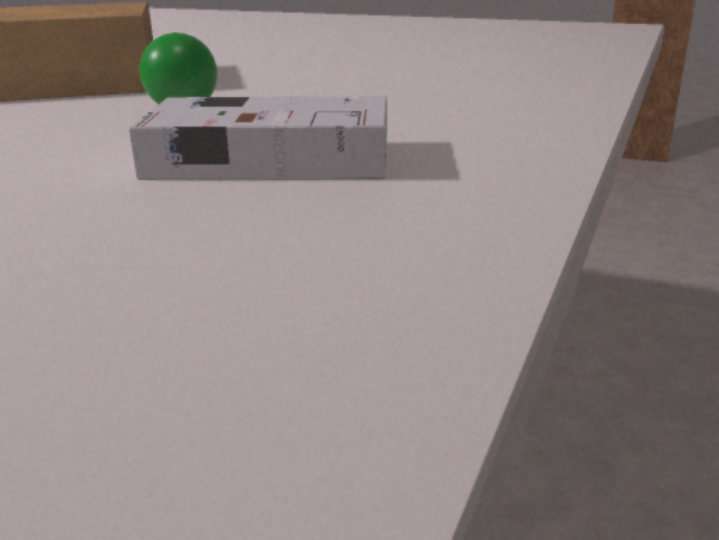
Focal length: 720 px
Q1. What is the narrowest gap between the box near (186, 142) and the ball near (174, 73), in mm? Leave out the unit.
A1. 64

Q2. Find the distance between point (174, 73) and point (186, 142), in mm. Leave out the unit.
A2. 143

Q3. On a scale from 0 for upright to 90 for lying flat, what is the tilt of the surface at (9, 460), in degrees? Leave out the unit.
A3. 90

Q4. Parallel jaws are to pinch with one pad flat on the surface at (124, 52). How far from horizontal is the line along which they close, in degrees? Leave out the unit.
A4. 0

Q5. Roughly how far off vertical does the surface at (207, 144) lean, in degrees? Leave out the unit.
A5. 0

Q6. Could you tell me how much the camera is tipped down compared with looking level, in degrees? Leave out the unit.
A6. 26

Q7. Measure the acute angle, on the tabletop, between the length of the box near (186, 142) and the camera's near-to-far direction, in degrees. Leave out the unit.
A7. 87

